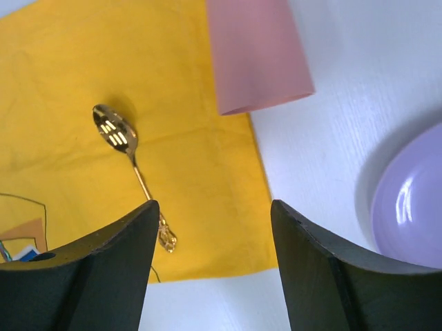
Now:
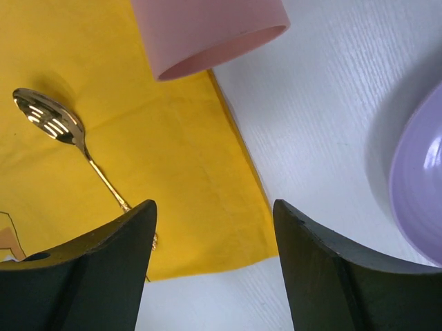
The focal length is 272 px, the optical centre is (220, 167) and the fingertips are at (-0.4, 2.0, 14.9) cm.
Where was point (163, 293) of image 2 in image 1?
[171, 294]
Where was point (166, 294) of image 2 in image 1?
[174, 295]
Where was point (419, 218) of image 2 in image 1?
[392, 244]
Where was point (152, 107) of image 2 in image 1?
[198, 133]
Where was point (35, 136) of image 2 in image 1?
[93, 142]
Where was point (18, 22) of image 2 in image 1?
[111, 57]
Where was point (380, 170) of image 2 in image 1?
[365, 204]
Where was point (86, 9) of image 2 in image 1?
[164, 57]
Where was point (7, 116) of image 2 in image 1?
[75, 123]
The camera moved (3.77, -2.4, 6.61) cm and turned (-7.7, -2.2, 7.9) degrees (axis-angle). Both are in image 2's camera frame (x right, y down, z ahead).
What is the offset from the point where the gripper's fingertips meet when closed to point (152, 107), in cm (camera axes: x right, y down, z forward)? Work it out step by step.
In image 1: (198, 133)
Lens distortion: small
Corrected for the turn = (198, 133) rotated by (7.7, 2.2, -7.9) degrees = (201, 98)
Shift in x = 201 - 152 = 49 px
Pixels from centre = 201 - 220 = -19 px
Depth = (focal length * move right - pixels from centre * move ahead) / shift = (272 * 3.77 - (-19) * 6.61) / 49 = (1025.44 - (-125.59)) / 49 = 1151.03 / 49 = 23.5 cm
Right of the camera = (x - centre x) * depth / focal length = (152 - 220) * 23.5 / 272 = -5.9 cm
Down from the camera = (y - centre y) * depth / focal length = (107 - 167) * 23.5 / 272 = -5.2 cm
From the fingertips = (right, down, depth) - fingertips = (-5.9, -5.2, 23.5) - (-0.4, 2.0, 14.9) = (-5.5, -7.2, 8.6) cm
Between the fingers? no
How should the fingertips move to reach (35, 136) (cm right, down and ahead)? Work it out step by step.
In image 1: (93, 142)
Lens distortion: small
Corrected for the turn = (93, 142) rotated by (7.7, 2.2, -7.9) degrees = (99, 123)
Shift in x = 99 - 35 = 64 px
Pixels from centre = 99 - 220 = -121 px
Depth = (focal length * move right - pixels from centre * move ahead) / shift = (272 * 3.77 - (-121) * 6.61) / 64 = (1025.44 - (-799.81)) / 64 = 1825.25 / 64 = 28.5 cm
Right of the camera ~ -19.7 cm
Down from the camera ~ -3.3 cm
From the fingertips = (right, down, depth) - fingertips = (-19.7, -3.3, 28.5) - (-0.4, 2.0, 14.9) = (-19.3, -5.3, 13.6) cm
Between the fingers? no
